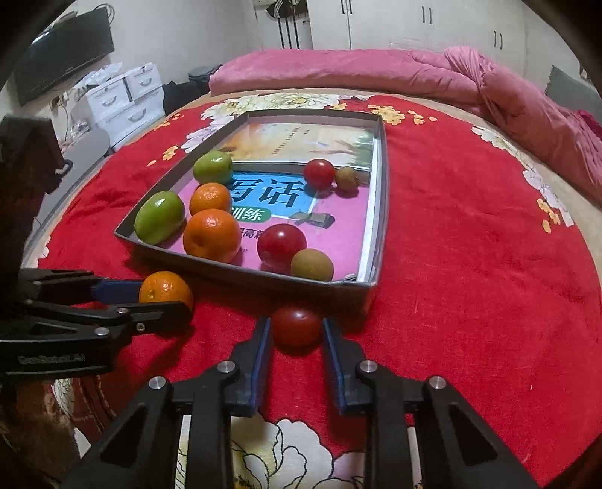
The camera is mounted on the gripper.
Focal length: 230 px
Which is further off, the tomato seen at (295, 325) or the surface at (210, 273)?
The surface at (210, 273).
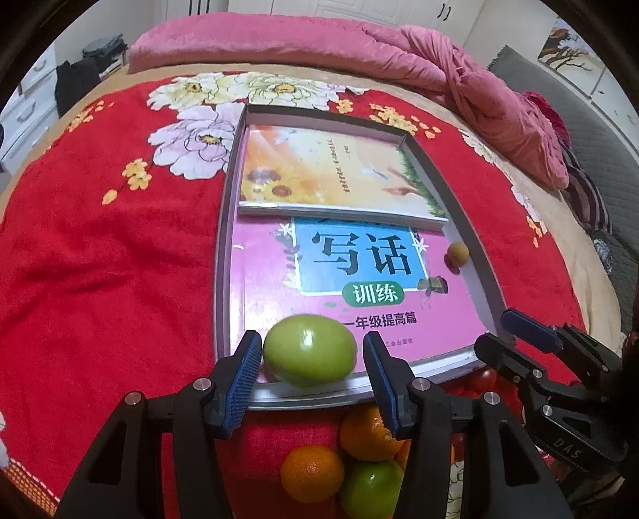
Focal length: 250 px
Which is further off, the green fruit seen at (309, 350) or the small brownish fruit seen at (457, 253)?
The small brownish fruit.
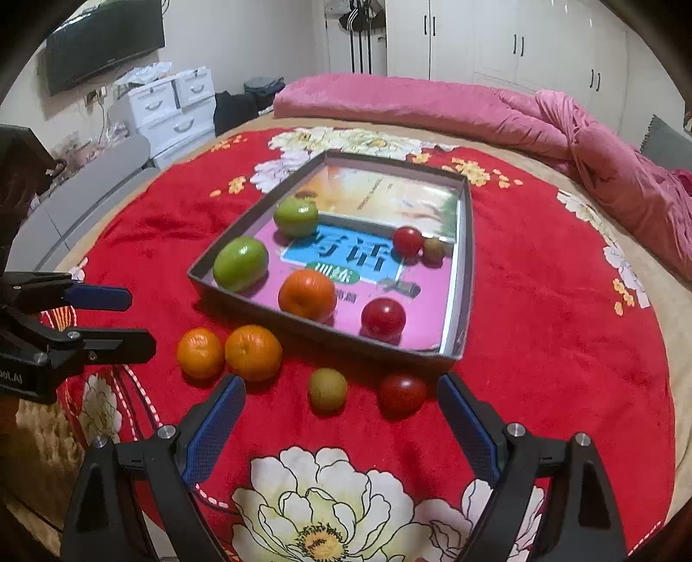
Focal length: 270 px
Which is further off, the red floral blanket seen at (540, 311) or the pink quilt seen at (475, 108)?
The pink quilt.
